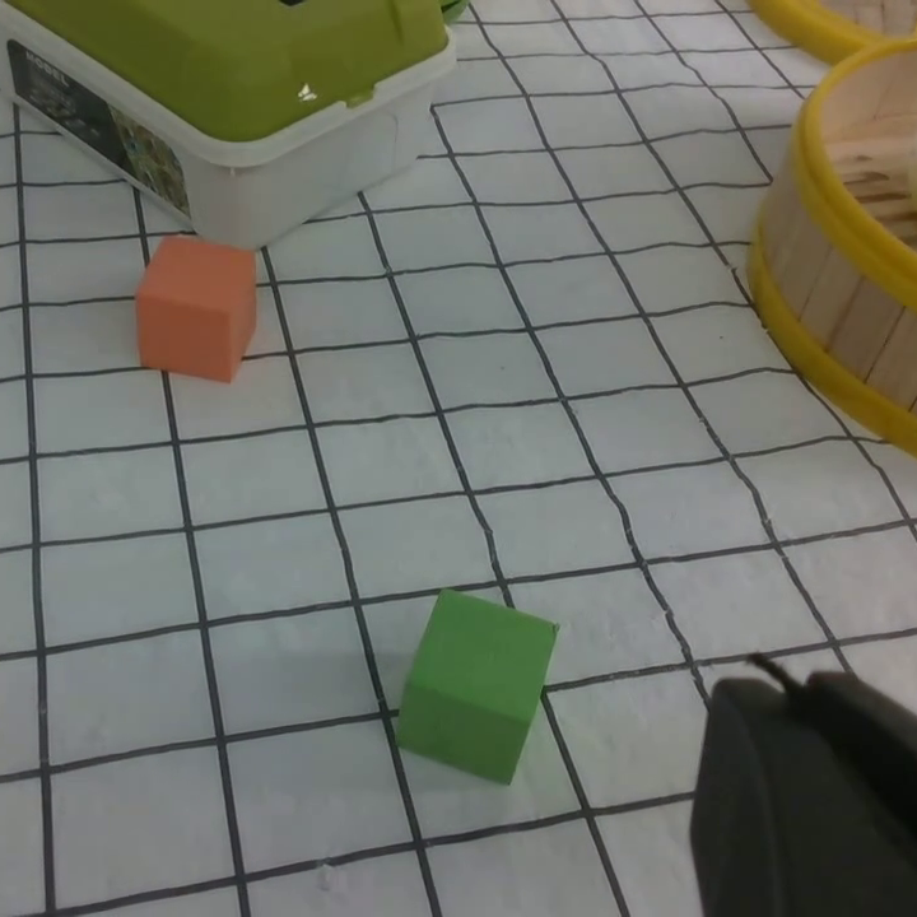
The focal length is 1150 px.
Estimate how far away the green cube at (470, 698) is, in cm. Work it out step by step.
Physical size ≈ 4.8 cm
Endpoints: (447, 765), (504, 605)
Size in the image = sqrt((504 - 447)^2 + (765 - 605)^2) = 170 px
Depth = focal length * physical size / size in the image = 1150 * 4.8 / 170 = 32.5 cm
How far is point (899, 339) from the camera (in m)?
0.403
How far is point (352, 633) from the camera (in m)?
0.358
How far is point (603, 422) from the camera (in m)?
0.431
